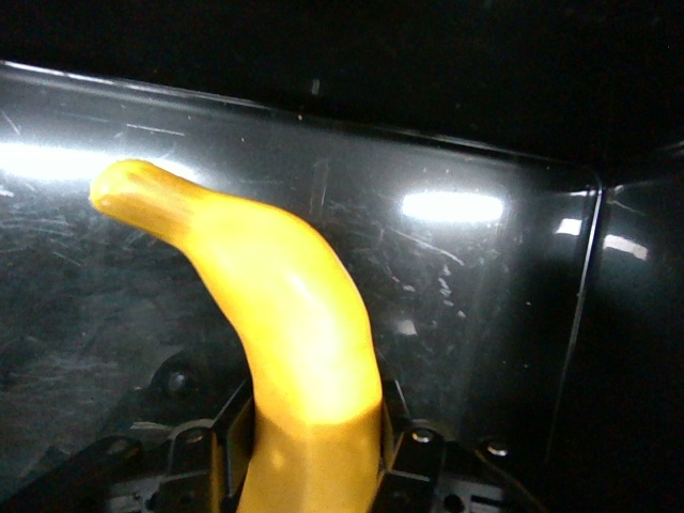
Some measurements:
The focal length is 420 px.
The picture puts the banana at (290, 322) at a depth of eleven centimetres.
Of the surface at (518, 445) and the surface at (355, 361), the lower depth value goes to the surface at (355, 361).
The distance separating the banana at (290, 322) and the surface at (532, 202) is roughly eleven centimetres.
The actual distance between the surface at (105, 91) and the surface at (571, 182) is close to eighteen centimetres.
